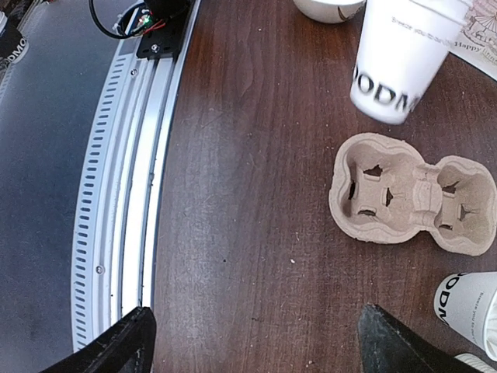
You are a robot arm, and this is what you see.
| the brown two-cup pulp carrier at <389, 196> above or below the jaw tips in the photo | above |
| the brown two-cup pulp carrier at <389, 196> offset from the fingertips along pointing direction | 7.0 inches |
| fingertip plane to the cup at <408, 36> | 4.6 inches |
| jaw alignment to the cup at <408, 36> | right: 4.4 inches / up: 5.0 inches |
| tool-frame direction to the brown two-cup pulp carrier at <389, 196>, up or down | down |
